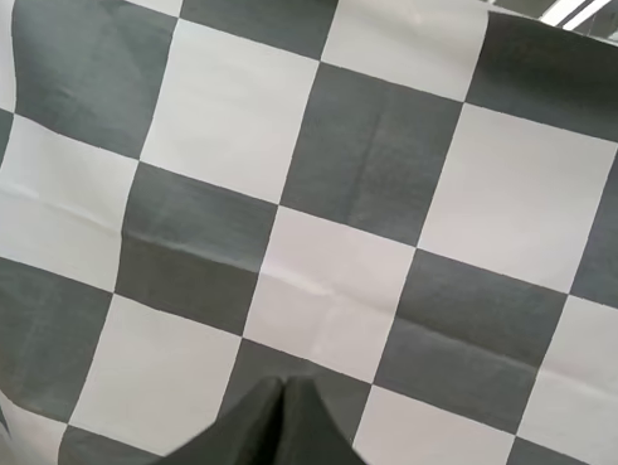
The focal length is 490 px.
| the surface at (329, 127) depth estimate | 52 cm |
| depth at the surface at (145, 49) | 53 cm |
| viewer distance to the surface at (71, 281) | 56 cm |
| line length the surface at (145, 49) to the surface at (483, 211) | 39 cm |
